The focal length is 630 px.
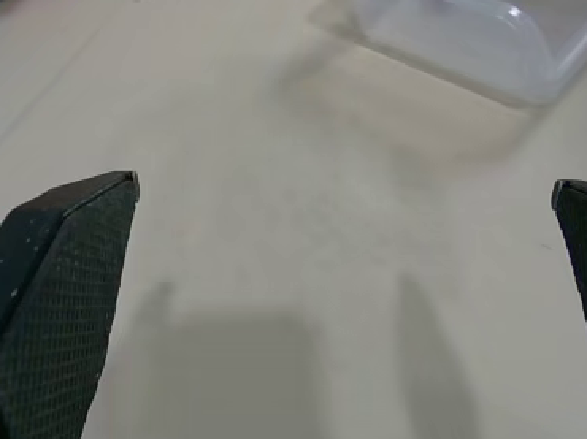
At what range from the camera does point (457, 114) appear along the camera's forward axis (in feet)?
0.76

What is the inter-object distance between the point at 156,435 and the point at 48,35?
9.93 inches

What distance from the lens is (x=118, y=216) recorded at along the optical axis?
0.312 feet

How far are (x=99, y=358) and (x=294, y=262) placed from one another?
0.13 meters

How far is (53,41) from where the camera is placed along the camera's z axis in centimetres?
34.2

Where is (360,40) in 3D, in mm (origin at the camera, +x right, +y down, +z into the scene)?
(30, -80, 271)

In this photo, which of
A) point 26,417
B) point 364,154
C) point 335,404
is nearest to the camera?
point 26,417

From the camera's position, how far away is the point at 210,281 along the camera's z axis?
0.713ft

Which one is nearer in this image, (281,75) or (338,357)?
(338,357)

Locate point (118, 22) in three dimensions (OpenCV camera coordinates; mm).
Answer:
(-97, -109, 335)

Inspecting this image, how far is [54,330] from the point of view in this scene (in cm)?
7.2

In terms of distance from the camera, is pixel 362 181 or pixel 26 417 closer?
pixel 26 417

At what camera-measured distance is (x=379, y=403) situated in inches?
7.03

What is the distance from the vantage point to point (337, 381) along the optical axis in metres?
0.19

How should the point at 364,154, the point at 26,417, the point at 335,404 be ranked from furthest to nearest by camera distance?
1. the point at 364,154
2. the point at 335,404
3. the point at 26,417

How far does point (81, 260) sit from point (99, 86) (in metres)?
0.25

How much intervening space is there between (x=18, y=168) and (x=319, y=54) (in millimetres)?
147

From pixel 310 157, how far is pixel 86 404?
168mm

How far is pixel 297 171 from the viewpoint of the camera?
23.7 cm

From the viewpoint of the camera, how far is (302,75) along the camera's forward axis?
0.878ft

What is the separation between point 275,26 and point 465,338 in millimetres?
179

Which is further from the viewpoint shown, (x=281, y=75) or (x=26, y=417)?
(x=281, y=75)

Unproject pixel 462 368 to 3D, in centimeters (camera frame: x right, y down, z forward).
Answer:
(4.7, 4.1, 17.7)
